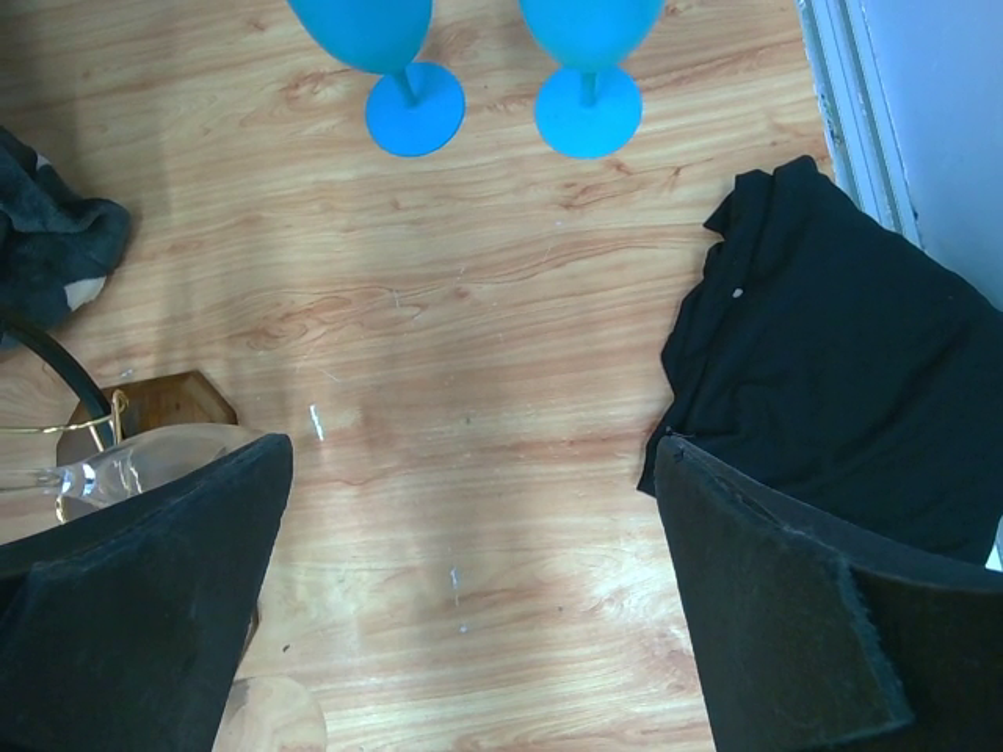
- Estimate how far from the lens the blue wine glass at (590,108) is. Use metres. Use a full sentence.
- Seen from the camera, the blue wine glass at (590,108) lies at a depth of 0.430 m.
